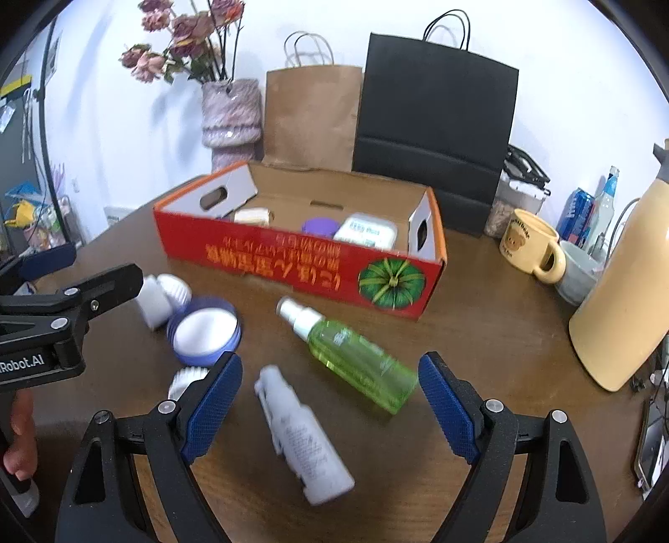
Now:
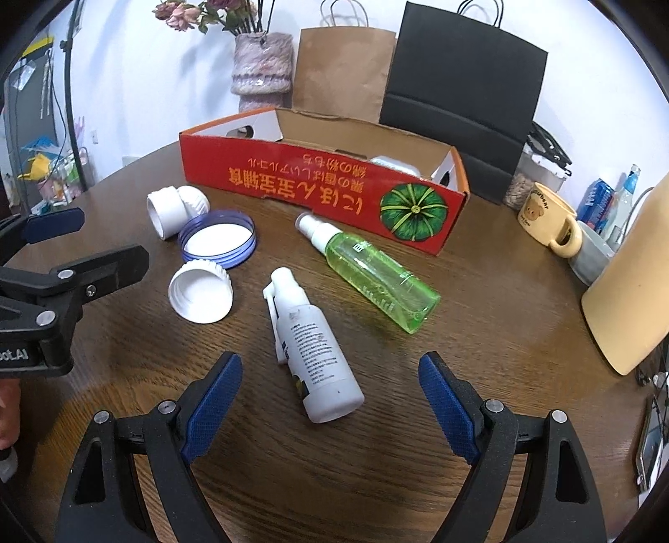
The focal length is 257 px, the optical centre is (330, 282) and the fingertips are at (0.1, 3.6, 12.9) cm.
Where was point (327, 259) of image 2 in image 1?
[310, 347]
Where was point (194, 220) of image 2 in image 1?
[178, 310]
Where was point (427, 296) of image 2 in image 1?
[409, 380]
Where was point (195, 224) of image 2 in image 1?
[180, 314]
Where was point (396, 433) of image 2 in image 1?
[387, 502]
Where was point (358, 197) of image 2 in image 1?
[336, 274]
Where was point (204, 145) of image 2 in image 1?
[178, 222]
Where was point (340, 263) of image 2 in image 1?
[323, 352]
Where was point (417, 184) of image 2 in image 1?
[393, 259]
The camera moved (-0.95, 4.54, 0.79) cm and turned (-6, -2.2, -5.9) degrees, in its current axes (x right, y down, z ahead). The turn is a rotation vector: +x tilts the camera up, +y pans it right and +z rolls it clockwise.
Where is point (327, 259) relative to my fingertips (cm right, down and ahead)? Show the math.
In image 1: (310, 347)
Lens distortion: small
Corrected for the turn = (310, 347) rotated by (6, 2.2, 5.9) degrees = (315, 317)
Parallax in y = 317 − 259 = 58 px
Pixels from centre = 317 − 282 = 35 px
Depth = (focal length × move down − pixels from centre × move ahead) / parallax = (257 × 4.54 − 35 × 0.79) / 58 = (1166.78 − 27.65) / 58 = 1139.13 / 58 = 19.6 cm
Right of the camera = (x − centre x) × depth / focal length = (327 − 330) × 19.6 / 257 = -0.2 cm
Down from the camera = (y − centre y) × depth / focal length = (259 − 282) × 19.6 / 257 = -1.8 cm
From the fingertips = (right, down, depth) − fingertips = (-0.2, -1.8, 19.6) − (0.1, 3.6, 12.9) = (-0.3, -5.4, 6.7) cm
Is that point where the fingertips would close? no
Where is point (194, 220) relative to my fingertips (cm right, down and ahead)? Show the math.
In image 1: (178, 310)
Lens distortion: too large to triangulate
Depth ≈ 20.2 cm
Right of the camera ≈ -12.3 cm
Down from the camera ≈ -5.6 cm
From the fingertips = (right, down, depth) − fingertips = (-12.3, -5.6, 20.2) − (0.1, 3.6, 12.9) = (-12.4, -9.2, 7.3) cm
Is that point where the fingertips would close? no
